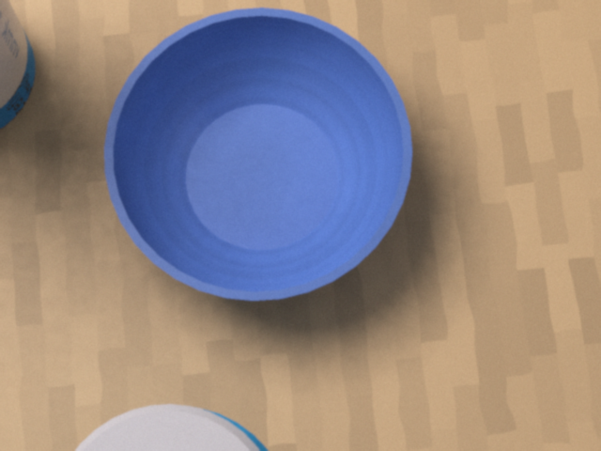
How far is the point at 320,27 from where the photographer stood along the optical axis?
1.692ft

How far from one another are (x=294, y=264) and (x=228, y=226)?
1.12 inches

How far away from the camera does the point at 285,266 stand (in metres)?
0.516

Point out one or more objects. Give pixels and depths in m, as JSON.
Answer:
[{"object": "bowl", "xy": [257, 154], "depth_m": 0.534}]

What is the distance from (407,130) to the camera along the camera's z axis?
505mm

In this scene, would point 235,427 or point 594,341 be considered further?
point 594,341

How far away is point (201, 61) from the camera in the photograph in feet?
1.732

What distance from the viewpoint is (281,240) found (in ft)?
1.722

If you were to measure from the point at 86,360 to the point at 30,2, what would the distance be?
0.136 metres

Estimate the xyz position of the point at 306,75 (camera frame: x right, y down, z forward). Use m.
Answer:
(0.002, -0.053, 0.532)

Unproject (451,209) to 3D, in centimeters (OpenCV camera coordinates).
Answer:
(5.3, -0.5, 53.1)

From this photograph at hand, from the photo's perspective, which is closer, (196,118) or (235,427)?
(235,427)

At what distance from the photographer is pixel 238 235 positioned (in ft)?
1.725

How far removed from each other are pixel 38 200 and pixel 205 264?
0.068 metres

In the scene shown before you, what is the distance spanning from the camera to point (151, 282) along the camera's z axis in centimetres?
52.6

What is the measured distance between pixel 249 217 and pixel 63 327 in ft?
0.244

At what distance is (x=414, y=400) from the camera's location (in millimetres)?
513
